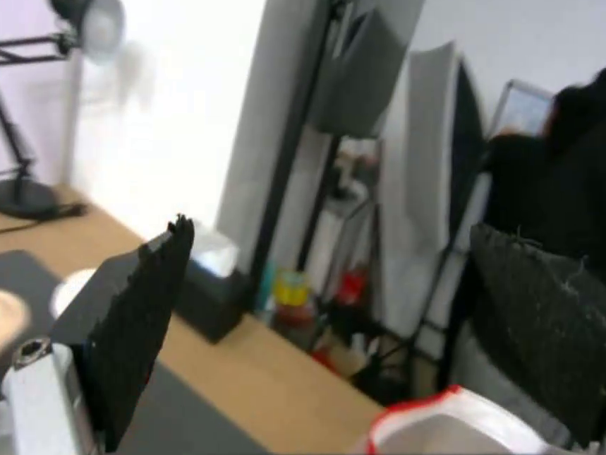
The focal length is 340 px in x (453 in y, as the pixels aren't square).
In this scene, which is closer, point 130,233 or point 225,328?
point 225,328

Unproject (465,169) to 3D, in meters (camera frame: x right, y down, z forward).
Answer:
(0.678, -0.180, 1.416)

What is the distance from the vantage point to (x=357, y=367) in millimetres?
2266

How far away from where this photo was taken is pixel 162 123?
0.905 meters

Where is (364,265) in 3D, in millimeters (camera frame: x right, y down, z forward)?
(508, 236, 2847)

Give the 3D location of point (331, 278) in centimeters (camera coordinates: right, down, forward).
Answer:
(18.1, 24.2, 216.2)

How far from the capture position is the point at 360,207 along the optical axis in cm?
217.9

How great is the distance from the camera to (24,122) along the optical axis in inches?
40.76

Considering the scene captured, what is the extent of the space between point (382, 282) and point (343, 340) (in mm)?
681

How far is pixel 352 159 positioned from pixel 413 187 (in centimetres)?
77.5

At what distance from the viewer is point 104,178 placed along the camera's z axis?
100.2 centimetres

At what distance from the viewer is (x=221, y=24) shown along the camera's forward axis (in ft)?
2.639

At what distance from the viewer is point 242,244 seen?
1059mm

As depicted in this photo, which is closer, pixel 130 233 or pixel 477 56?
pixel 130 233

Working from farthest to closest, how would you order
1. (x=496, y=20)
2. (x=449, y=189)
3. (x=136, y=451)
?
1. (x=496, y=20)
2. (x=449, y=189)
3. (x=136, y=451)

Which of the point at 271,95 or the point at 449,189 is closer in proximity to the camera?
the point at 271,95

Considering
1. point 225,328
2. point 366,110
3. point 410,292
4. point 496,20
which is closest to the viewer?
point 225,328

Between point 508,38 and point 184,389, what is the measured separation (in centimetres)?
250.2

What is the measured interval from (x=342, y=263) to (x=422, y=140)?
1052 mm

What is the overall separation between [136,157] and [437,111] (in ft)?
3.418

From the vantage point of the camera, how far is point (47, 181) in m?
1.048

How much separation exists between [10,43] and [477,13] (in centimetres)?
246.4

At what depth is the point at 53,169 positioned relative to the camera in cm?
103.4
